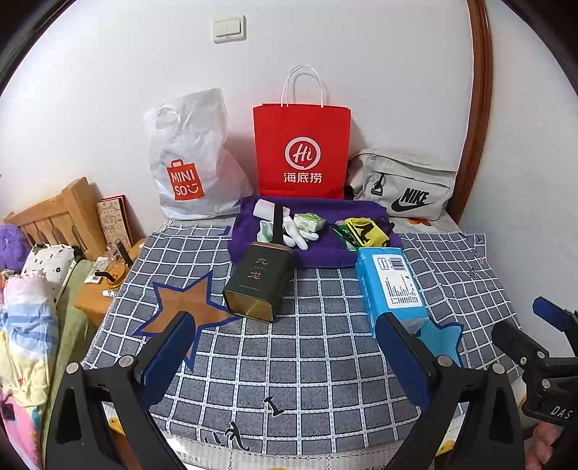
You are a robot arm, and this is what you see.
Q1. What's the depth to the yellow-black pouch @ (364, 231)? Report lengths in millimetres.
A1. About 466 mm

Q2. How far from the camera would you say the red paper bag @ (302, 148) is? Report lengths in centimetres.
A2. About 49 cm

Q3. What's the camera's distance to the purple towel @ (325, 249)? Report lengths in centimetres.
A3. About 42 cm

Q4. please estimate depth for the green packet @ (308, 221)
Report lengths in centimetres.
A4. About 47 cm

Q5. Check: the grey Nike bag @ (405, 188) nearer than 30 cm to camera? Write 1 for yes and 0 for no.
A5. 0

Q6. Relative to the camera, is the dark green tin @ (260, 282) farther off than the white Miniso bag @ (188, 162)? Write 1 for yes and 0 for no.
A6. 0

